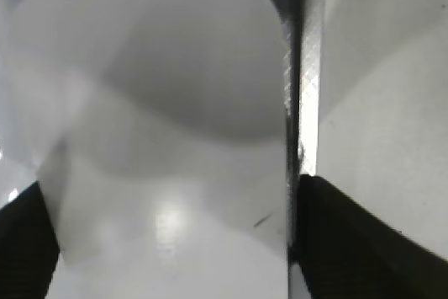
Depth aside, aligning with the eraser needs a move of 3 millimeters left and 23 millimeters up.
